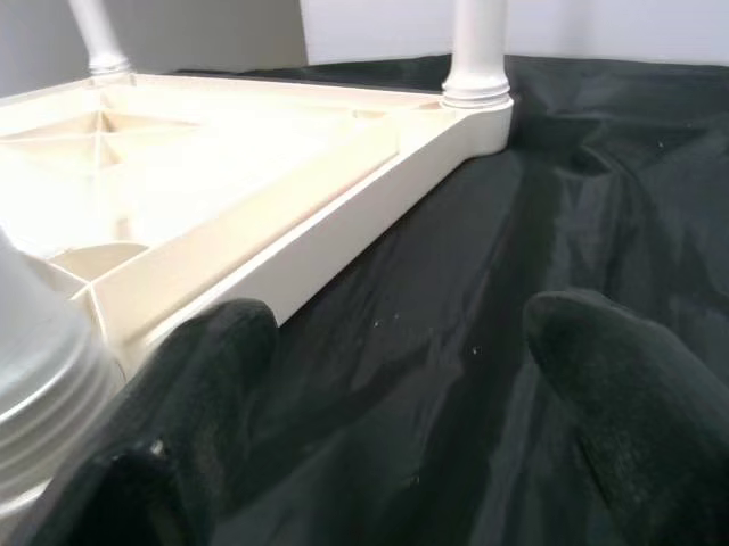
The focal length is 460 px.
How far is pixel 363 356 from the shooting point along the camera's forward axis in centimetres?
17.9

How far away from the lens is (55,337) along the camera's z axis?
4.21 inches

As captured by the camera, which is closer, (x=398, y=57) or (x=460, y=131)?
(x=460, y=131)

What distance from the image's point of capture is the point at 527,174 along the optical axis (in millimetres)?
298

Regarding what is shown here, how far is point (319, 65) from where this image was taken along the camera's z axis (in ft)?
2.03

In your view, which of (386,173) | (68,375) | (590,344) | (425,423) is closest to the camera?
(590,344)

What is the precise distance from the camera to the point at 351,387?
16.7 cm

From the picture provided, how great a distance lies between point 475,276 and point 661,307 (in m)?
0.07

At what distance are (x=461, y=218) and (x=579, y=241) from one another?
0.201 feet

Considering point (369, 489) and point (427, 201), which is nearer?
point (369, 489)

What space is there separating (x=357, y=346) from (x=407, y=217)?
4.03 inches

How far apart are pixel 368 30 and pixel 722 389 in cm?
57.8

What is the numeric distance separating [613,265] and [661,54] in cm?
31.8

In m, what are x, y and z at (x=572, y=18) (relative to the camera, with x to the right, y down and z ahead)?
(0.197, -0.237, 0.434)

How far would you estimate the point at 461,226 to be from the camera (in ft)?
0.81

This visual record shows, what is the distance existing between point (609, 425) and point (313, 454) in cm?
9.6

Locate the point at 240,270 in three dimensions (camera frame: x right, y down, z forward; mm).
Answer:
(-47, 1, 174)

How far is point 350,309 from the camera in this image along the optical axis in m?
0.20

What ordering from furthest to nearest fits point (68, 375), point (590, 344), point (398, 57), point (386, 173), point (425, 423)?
1. point (398, 57)
2. point (386, 173)
3. point (425, 423)
4. point (68, 375)
5. point (590, 344)

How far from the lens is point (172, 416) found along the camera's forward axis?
0.197 ft

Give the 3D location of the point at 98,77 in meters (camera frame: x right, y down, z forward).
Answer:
(-0.300, -0.215, 0.516)

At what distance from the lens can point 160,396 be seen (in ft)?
0.20

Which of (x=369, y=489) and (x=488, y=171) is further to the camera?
(x=488, y=171)
